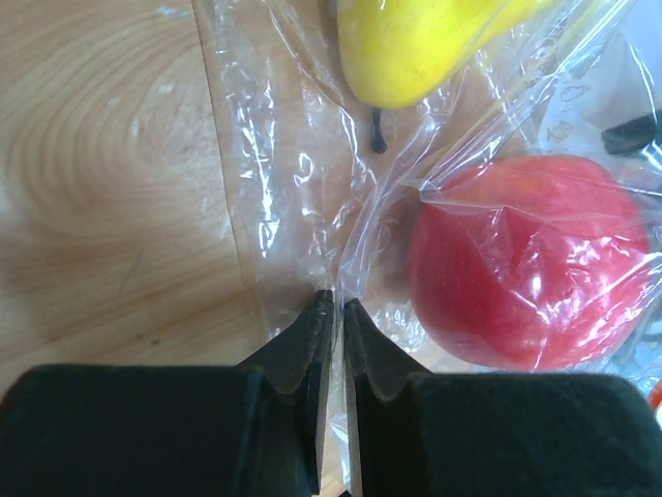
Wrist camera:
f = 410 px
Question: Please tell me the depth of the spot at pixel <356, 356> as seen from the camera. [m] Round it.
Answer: About 0.09 m from the camera.

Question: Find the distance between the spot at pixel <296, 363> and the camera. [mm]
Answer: About 82 mm.

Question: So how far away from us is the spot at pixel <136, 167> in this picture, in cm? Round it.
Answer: About 10 cm.

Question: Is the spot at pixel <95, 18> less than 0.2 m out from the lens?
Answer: yes

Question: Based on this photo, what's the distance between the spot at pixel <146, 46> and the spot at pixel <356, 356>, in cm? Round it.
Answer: 9 cm

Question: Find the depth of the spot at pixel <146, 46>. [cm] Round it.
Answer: Somewhere near 10 cm.

